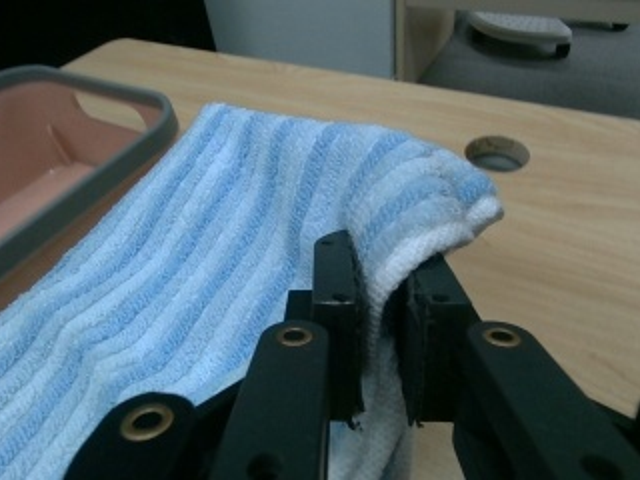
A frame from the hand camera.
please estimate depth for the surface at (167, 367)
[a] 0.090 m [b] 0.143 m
b
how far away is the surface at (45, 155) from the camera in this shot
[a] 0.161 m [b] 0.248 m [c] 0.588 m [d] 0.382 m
d
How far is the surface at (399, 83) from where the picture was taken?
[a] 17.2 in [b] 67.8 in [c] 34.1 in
a
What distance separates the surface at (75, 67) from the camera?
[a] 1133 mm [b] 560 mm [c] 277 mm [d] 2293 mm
b
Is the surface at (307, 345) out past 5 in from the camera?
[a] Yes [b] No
b
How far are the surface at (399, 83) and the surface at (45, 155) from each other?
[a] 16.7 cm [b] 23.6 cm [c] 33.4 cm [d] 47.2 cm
c
